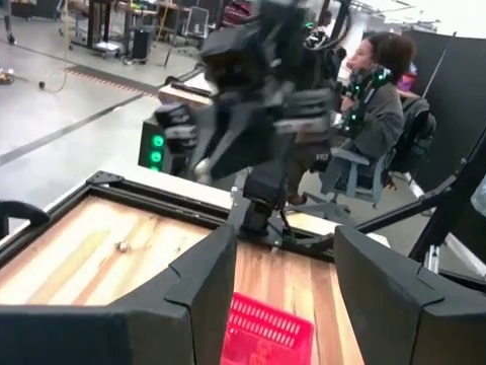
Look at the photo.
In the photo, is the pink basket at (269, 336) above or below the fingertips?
below

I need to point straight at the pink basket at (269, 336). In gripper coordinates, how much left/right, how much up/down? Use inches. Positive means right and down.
(0.2, 12.9)

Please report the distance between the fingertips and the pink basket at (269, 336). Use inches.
17.3

